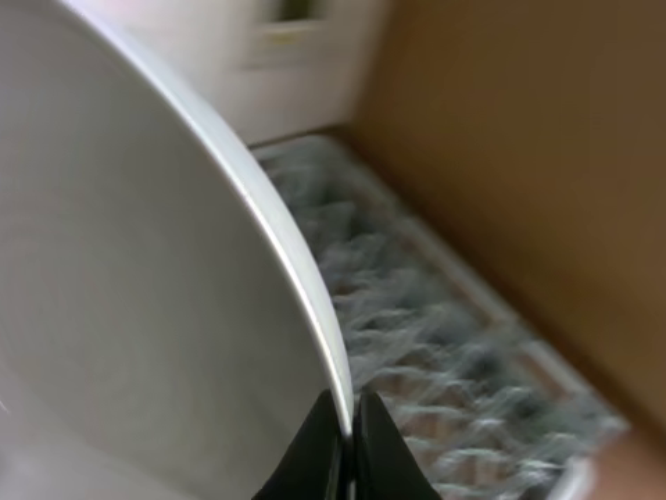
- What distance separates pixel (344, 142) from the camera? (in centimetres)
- About 73.8 centimeters from the camera.
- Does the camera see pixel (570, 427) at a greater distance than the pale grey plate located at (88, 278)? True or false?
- true
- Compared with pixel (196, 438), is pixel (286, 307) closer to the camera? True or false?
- true
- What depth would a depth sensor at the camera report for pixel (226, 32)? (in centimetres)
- It's roughly 53.2 centimeters from the lens.
